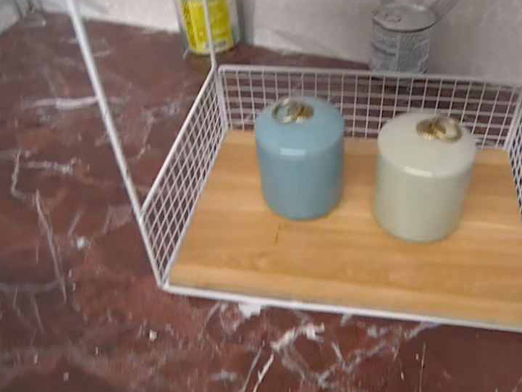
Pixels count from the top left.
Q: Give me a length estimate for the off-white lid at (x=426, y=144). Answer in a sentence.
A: Physically, the off-white lid at (x=426, y=144) is about 72 mm in length.
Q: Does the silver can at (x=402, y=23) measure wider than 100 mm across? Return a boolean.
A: false
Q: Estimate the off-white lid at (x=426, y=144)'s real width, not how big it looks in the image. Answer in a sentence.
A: The real width of the off-white lid at (x=426, y=144) is roughly 50 mm.
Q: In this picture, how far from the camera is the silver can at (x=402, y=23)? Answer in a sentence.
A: Measured from the camera, the silver can at (x=402, y=23) is 572 mm away.
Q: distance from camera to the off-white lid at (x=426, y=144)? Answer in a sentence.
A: Relative to the camera, the off-white lid at (x=426, y=144) sits at a depth of 362 mm.
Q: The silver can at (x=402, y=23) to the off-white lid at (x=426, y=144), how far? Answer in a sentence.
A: The distance from the silver can at (x=402, y=23) to the off-white lid at (x=426, y=144) is 262 mm.
